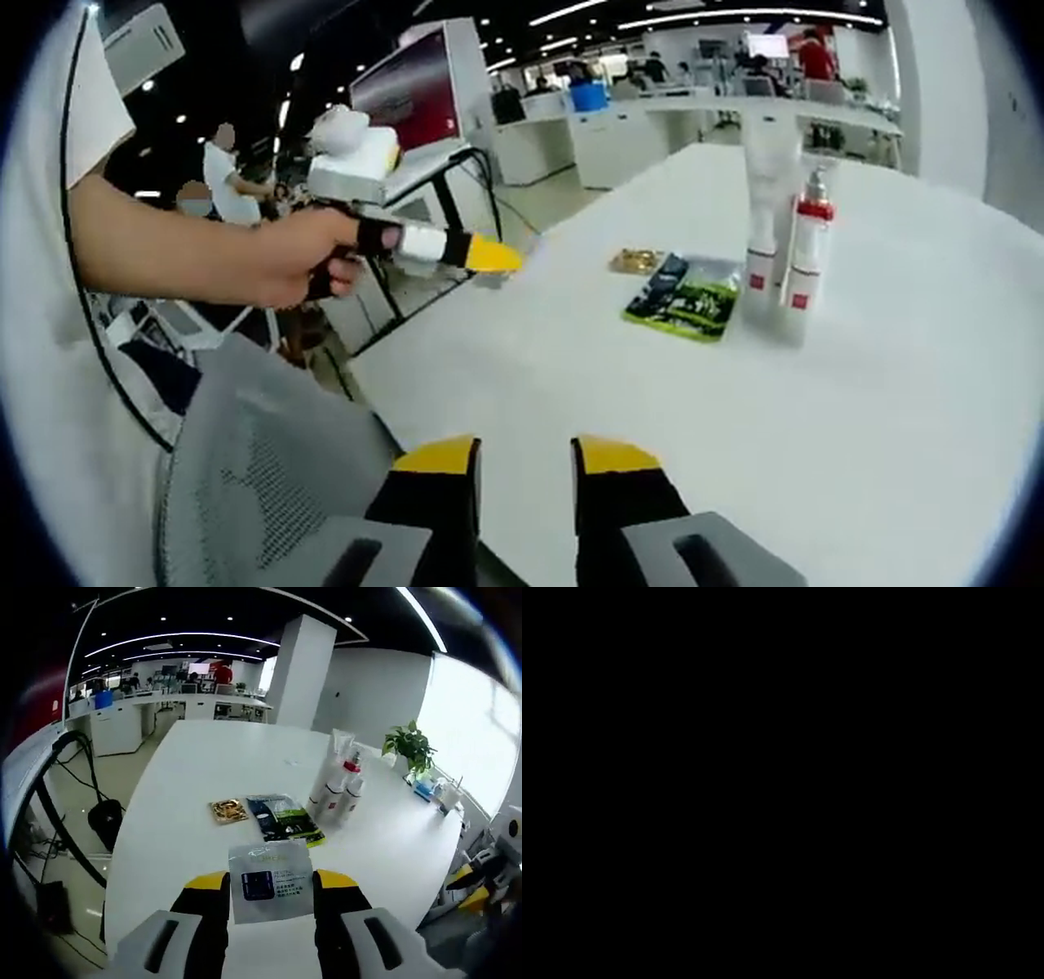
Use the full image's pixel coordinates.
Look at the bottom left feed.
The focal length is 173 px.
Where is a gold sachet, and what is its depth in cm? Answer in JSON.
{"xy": [228, 810], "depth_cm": 31.1}
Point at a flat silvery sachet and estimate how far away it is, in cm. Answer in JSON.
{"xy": [270, 868], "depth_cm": 10.8}
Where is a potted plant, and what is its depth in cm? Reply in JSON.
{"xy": [408, 745], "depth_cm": 77.7}
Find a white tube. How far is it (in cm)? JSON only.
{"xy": [335, 773], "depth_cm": 29.7}
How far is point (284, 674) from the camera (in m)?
2.17
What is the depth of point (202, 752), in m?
0.50
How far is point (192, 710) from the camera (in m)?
1.76
